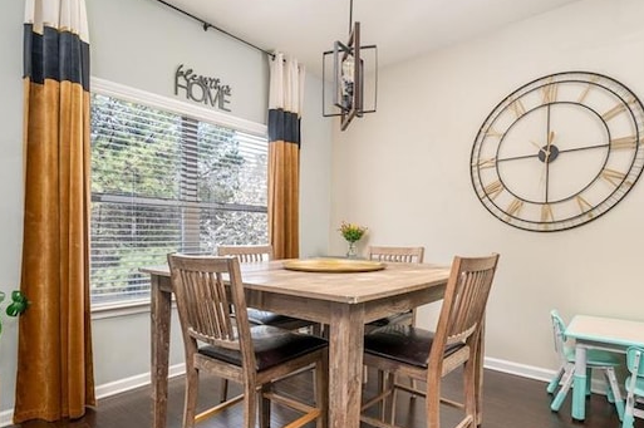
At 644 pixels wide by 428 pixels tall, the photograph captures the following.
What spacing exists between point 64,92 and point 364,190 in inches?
105

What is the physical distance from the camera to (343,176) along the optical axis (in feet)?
13.6

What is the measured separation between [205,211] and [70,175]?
42.3 inches

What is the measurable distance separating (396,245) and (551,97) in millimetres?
1779

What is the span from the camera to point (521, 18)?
2.94m

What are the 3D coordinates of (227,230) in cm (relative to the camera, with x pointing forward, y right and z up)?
(331, -84, -15)

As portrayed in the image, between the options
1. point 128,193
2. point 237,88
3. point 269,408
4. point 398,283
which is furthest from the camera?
point 237,88

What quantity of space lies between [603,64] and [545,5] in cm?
62

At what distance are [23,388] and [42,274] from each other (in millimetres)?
657

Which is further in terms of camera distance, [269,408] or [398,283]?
[269,408]

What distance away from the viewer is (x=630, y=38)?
252cm

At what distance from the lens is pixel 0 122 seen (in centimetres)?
209

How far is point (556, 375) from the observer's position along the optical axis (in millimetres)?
2466

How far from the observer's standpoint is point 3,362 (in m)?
2.07

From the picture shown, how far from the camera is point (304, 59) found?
3723 mm

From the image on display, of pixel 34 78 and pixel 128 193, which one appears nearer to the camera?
pixel 34 78

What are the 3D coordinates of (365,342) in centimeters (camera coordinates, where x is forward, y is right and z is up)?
(173, 21, -62)

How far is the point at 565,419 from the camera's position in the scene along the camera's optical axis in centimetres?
213

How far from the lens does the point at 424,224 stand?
347cm

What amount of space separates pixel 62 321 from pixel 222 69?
2.26 meters

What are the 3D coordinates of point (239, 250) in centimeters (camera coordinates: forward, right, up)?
(259, -58, -26)

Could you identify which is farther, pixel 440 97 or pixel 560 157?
pixel 440 97

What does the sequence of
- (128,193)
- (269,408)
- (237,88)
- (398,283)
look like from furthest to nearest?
(237,88)
(128,193)
(269,408)
(398,283)
